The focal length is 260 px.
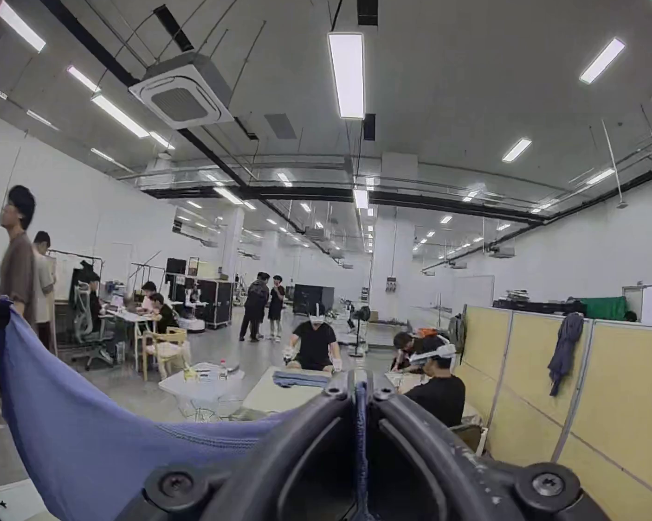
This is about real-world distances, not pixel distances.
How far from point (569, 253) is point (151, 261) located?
38.500 ft

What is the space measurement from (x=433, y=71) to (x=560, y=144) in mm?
3835

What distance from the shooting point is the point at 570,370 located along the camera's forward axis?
3.230 feet

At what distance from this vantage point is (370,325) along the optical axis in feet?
20.117

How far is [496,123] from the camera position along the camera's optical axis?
4.393 metres

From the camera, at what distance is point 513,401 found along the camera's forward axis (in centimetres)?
150.6

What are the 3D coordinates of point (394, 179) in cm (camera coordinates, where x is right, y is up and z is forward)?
(170.4, 207.0, 631.2)

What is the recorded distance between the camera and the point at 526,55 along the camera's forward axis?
96.59 inches

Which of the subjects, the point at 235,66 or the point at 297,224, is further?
the point at 297,224

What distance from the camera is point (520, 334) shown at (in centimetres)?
164.9

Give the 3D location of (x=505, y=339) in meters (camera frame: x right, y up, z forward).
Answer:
(1.556, -0.706, 1.874)

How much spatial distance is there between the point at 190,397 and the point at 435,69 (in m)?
5.437

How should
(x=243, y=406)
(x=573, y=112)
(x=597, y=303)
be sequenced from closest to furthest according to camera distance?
(x=243, y=406), (x=573, y=112), (x=597, y=303)

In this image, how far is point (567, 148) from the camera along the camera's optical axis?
415.1cm

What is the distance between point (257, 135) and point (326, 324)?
5.716 meters

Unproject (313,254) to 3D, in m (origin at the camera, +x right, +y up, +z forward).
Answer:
(-0.397, 0.188, 7.946)

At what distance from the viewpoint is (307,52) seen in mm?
3612

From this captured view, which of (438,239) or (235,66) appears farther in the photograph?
(438,239)

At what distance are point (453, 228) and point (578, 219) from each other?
4.335m

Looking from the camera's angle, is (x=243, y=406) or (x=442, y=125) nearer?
(x=243, y=406)

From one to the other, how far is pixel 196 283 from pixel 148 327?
3.276m

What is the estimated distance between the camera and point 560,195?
5.681 meters

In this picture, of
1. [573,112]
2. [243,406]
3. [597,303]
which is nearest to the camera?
[243,406]
